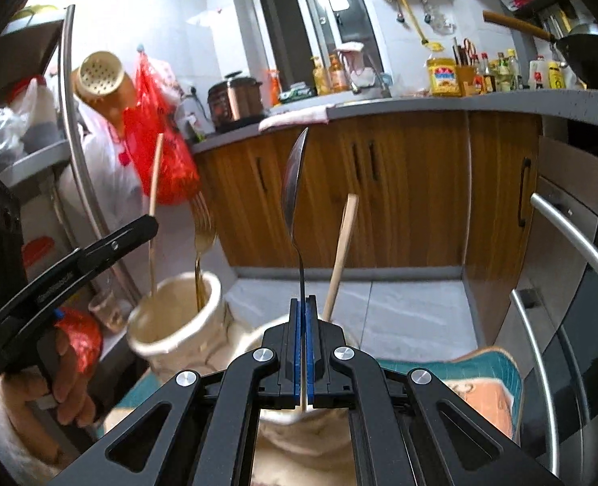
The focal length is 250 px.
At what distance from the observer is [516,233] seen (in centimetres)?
41.1

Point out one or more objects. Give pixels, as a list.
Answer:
- taller holder (175, 333)

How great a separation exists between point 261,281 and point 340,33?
5.329 ft

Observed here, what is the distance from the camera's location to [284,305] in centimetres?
114.1

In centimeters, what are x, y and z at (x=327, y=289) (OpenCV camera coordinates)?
(13.6, 22.0, 116.5)

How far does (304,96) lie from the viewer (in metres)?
1.313

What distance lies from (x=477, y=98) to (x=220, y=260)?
133.9 cm

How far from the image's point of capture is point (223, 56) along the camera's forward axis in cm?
115.6

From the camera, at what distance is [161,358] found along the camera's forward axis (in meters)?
0.121

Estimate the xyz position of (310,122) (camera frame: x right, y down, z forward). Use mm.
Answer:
(39, -436, 819)

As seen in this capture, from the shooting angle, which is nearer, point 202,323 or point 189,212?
point 202,323

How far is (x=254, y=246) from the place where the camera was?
1241 mm

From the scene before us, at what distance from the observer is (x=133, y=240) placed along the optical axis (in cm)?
14.2

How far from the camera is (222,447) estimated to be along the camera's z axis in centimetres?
4.0

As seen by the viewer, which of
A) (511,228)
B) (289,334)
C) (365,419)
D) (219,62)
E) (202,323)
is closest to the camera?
(365,419)

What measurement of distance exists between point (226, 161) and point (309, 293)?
725 millimetres

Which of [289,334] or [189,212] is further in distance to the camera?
[189,212]

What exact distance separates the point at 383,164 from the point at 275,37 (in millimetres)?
1274
